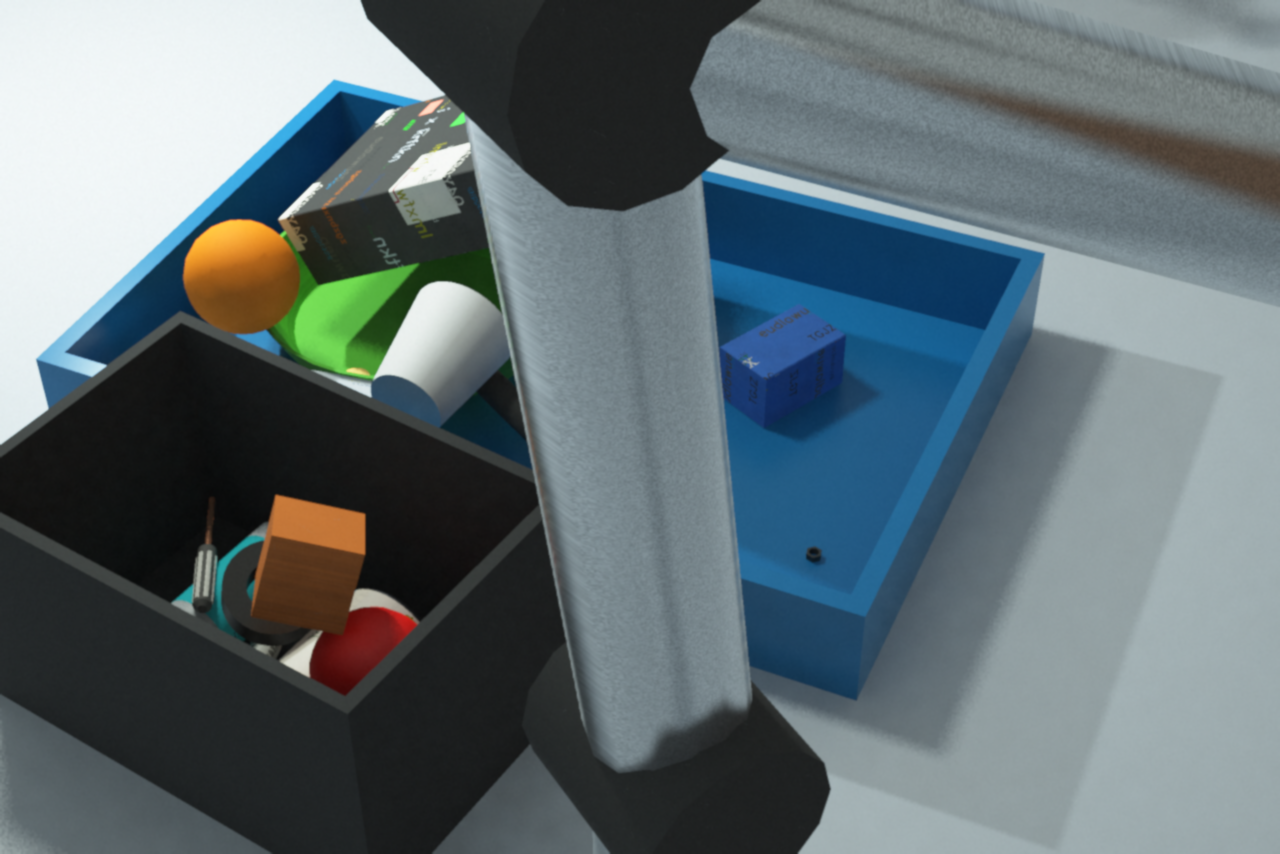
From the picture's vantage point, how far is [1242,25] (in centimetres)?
186.4

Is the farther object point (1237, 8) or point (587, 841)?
point (1237, 8)

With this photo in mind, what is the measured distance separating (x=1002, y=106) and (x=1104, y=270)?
3.148ft

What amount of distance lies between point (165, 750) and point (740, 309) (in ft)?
1.92

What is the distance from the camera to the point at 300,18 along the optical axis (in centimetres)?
187.6

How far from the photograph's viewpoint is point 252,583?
124.8 centimetres

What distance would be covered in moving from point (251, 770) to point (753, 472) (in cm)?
44.0

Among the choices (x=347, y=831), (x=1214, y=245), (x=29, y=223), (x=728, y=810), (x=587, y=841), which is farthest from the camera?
(x=29, y=223)

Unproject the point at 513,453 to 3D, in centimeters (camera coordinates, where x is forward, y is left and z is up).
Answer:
(140.9, 8.9, -1.9)

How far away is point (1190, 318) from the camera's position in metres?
1.53

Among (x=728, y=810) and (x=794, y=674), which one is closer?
(x=728, y=810)

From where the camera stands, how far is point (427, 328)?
4.391 ft

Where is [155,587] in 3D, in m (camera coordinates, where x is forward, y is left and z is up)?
(1.310, 0.317, -0.105)

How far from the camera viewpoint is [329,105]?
1628 millimetres

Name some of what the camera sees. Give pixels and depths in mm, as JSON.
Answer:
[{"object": "cube", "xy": [309, 565], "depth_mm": 1082}, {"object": "screwdriver", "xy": [205, 569], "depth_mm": 1239}]

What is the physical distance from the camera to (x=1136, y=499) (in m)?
1.38

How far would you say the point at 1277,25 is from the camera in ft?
6.12

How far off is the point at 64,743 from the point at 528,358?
23.86 inches
